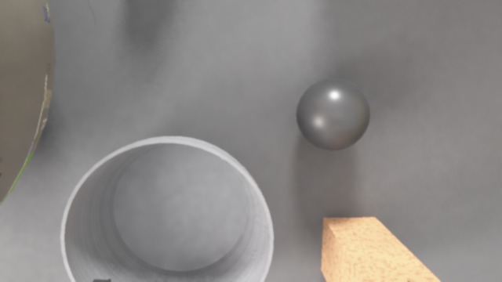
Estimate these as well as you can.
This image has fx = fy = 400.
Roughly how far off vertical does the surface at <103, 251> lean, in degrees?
14
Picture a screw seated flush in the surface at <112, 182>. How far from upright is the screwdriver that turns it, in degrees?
71
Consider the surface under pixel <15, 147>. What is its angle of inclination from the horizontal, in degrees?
86
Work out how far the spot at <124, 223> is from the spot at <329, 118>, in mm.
148
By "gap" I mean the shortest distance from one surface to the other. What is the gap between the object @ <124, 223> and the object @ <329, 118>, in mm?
39
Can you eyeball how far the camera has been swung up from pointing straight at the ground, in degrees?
10
